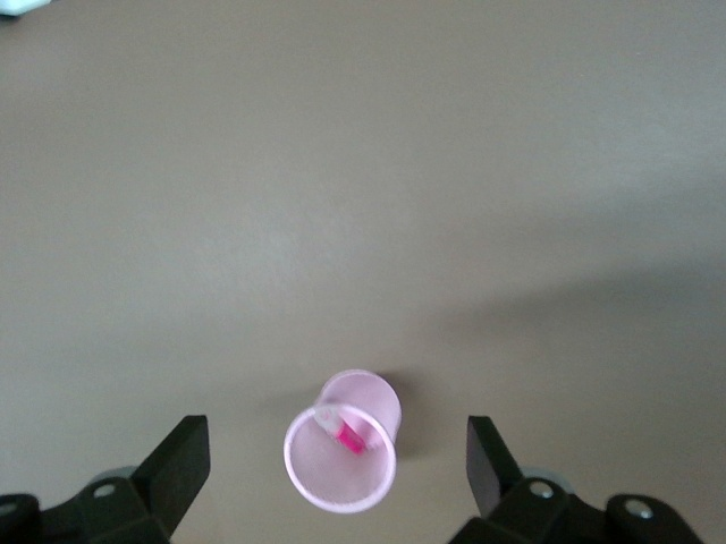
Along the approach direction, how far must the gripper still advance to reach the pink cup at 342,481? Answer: 0.22 m
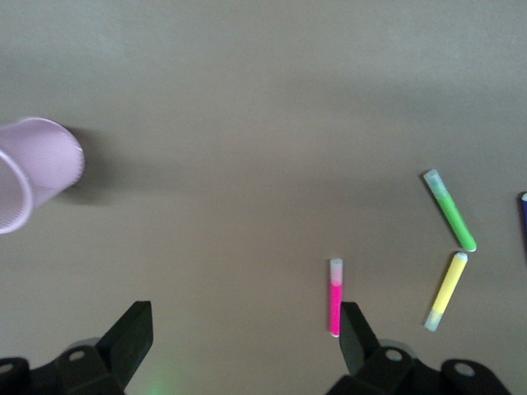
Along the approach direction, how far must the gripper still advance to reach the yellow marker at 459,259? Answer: 0.25 m
